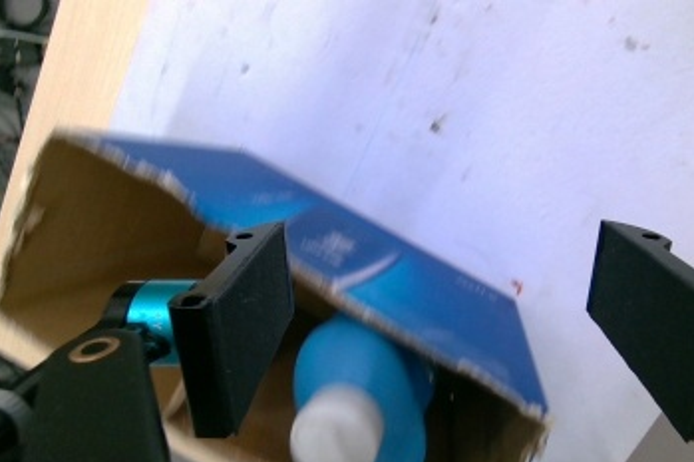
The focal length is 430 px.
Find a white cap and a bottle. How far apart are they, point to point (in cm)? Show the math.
White cap: at (337, 425), depth: about 15.4 cm
Bottle: at (364, 381), depth: about 16.9 cm
Difference across the image: about 1.4 cm
Depth difference = 16.9 - 15.4 = 1.5 cm
Total distance = sqrt(difference across the image^2 + depth difference^2) = sqrt(1.4^2 + 1.5^2) = 2.1 cm
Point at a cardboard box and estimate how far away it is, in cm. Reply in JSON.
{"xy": [132, 206], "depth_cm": 25.3}
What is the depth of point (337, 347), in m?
0.181
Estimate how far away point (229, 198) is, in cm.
21.2
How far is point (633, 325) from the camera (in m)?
0.090
